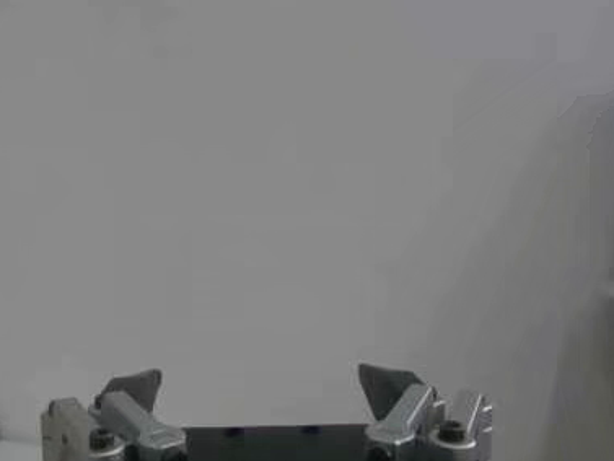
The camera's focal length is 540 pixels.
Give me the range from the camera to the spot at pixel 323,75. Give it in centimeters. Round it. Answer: 57 cm.
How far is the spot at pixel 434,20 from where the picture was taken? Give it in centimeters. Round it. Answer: 61 cm.
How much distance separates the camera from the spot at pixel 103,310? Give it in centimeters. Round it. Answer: 49 cm.
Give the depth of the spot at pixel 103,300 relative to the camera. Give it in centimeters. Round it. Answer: 49 cm.
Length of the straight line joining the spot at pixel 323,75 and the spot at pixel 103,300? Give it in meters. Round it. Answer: 0.32 m.
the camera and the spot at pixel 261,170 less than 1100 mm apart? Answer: Yes.
